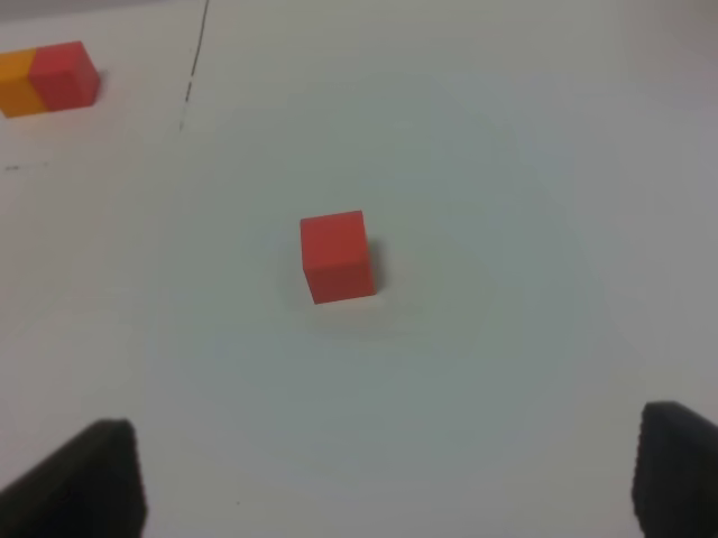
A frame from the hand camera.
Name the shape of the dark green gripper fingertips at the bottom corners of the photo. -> They're black, not green, and look rounded.
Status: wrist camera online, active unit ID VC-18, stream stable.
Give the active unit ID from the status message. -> VC-18
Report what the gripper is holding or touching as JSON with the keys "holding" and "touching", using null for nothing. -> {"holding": null, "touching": null}
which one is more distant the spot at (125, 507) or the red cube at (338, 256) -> The red cube at (338, 256)
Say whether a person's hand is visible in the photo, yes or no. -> No, no hand is visible.
